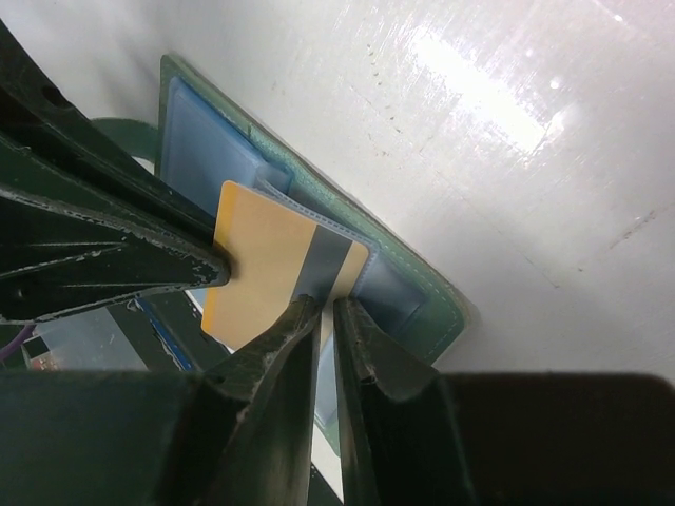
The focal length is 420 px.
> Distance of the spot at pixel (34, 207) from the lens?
12.4 centimeters
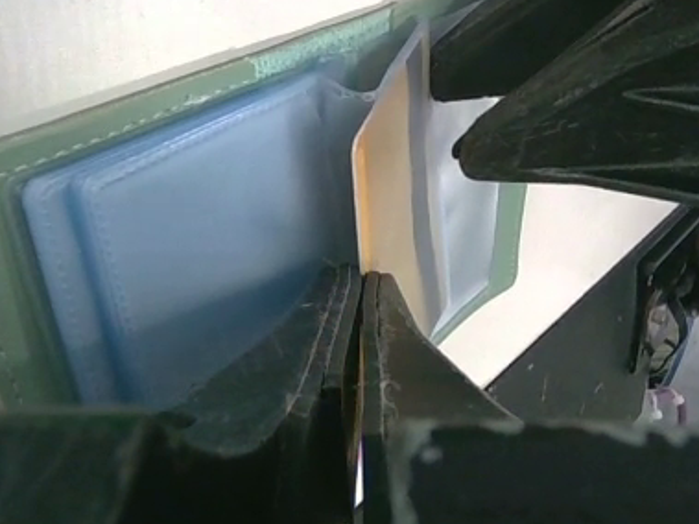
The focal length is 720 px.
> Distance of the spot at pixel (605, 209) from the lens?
31.3 centimeters
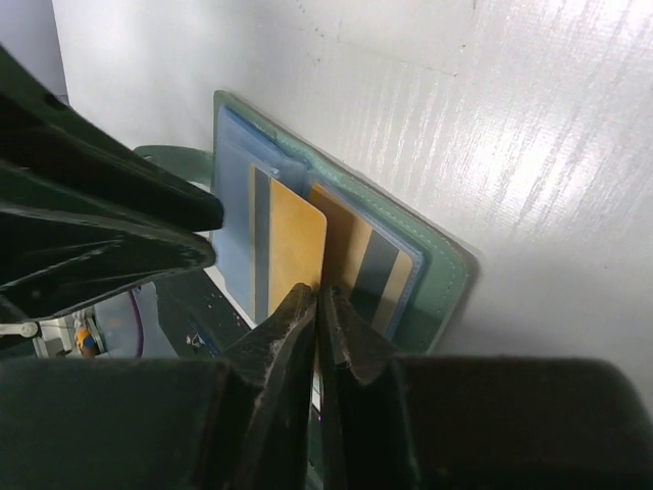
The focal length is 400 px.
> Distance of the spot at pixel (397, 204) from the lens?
13.2 centimeters
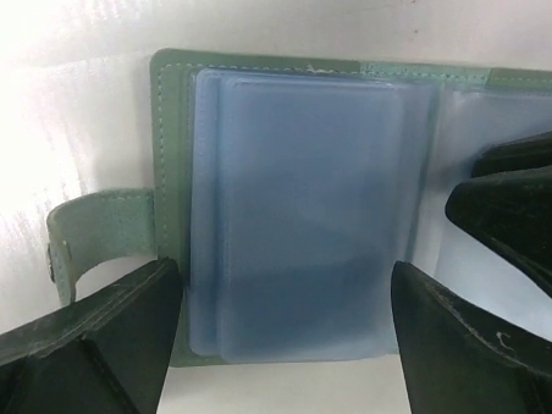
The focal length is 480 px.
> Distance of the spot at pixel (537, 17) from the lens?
14.4 centimeters
